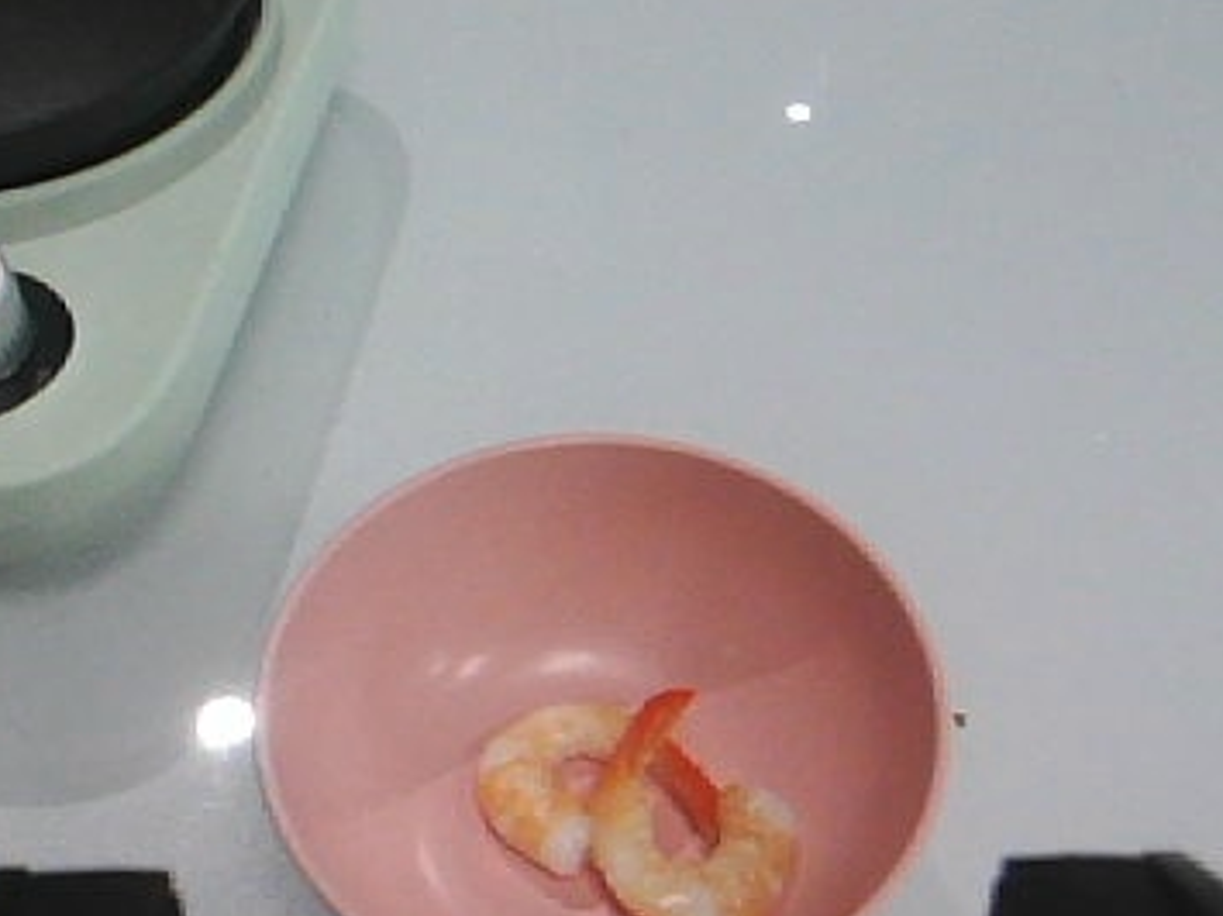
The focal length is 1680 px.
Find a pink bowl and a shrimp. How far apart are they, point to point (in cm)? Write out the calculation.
Pink bowl: at (528, 576), depth ~ 37.5 cm
Shrimp: at (718, 897), depth ~ 34.4 cm
Difference across the image ~ 7.6 cm
Depth difference = 37.5 - 34.4 = 3.1 cm
Total distance = sqrt(difference across the image**2 + depth difference**2) = sqrt(7.6**2 + 3.1**2) = 8.2 cm
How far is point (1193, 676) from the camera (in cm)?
39.7
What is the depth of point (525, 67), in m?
0.547
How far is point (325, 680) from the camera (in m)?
0.344
